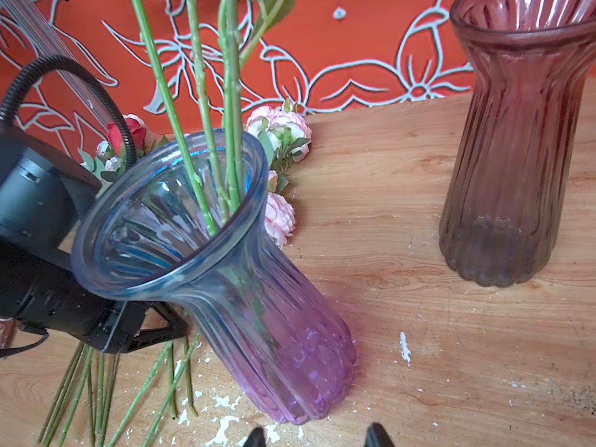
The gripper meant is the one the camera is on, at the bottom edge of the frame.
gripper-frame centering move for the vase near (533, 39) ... Right: 10.5 centimetres, then up: 11.2 centimetres.
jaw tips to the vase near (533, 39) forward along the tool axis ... 12.2 centimetres.
